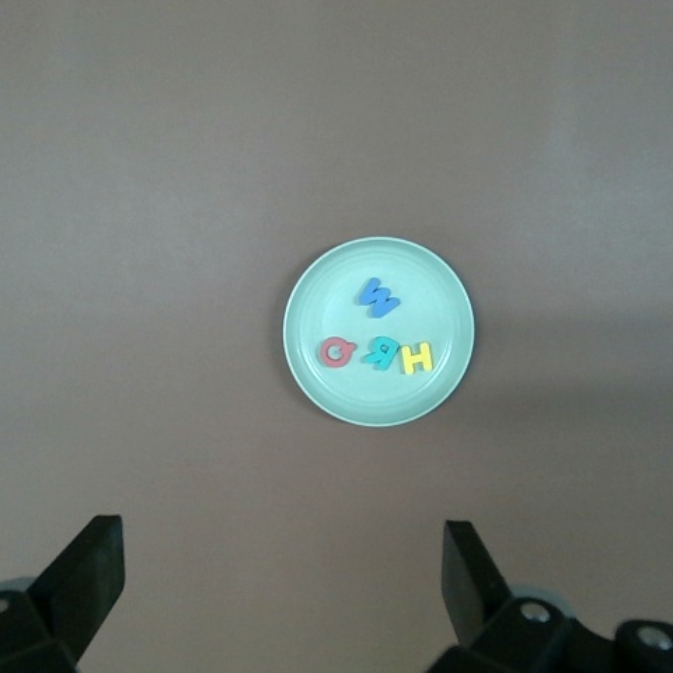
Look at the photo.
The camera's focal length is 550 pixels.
Say whether I should move up or down, in my camera's view, to point at the plate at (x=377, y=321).
=> up
Tell me the sideways offset of the plate relative to the end effector.
=> 7.3 cm right
